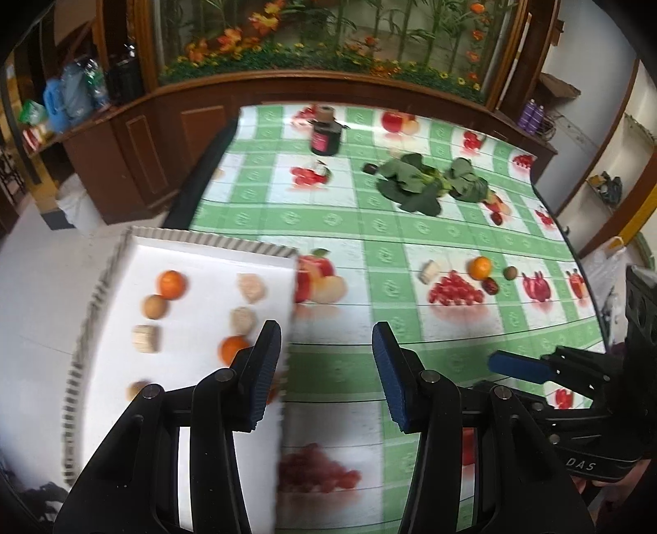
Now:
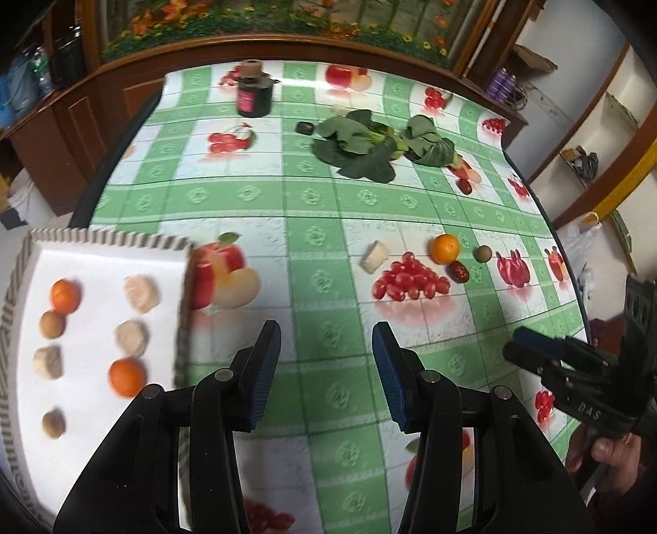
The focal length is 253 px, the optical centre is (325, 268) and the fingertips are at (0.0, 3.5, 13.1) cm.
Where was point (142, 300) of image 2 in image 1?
[254, 293]
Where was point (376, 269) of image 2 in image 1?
[430, 281]
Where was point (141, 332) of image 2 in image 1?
[251, 318]
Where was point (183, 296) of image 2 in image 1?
[293, 292]
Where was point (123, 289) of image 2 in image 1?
[235, 283]
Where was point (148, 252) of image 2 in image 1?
[259, 257]
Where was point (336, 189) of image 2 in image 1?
[398, 220]
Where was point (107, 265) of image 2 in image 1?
[216, 264]
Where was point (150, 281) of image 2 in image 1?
[261, 279]
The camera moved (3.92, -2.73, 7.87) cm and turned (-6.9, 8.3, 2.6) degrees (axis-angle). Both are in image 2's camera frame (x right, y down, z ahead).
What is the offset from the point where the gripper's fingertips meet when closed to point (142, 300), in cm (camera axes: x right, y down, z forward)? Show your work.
Match in image 1: (254, 293)
Lens distortion: too large to triangulate
Estimated depth ~ 16.4 cm
Right of the camera ~ -14.7 cm
Down from the camera ~ 2.6 cm
From the fingertips = (right, down, depth) - fingertips = (-14.7, 2.6, 16.4) - (0.0, 3.5, 13.1) = (-14.7, -0.9, 3.3) cm
Between the fingers? no
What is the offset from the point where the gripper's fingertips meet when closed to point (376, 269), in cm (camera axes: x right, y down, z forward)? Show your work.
Match in image 1: (430, 281)
Lens distortion: small
Corrected for the turn = (430, 281) rotated by (6.9, -8.3, -2.6) degrees = (389, 247)
Shift in y = 247 - 269 = -22 px
Pixels from centre = 247 - 268 = -21 px
Depth = (focal length * move down - pixels from centre * move ahead) / shift = (253 * (-2.73) - (-21) * 7.87) / (-22) = (-690.69 - (-165.27)) / (-22) = -525.42 / (-22) = 23.9 cm
Right of the camera = (x - centre x) * depth / focal length = (376 - 325) * 23.9 / 253 = 4.8 cm
Down from the camera = (y - centre y) * depth / focal length = (269 - 268) * 23.9 / 253 = 0.1 cm
From the fingertips = (right, down, depth) - fingertips = (4.8, 0.1, 23.9) - (0.0, 3.5, 13.1) = (4.8, -3.4, 10.8) cm
Between the fingers? no
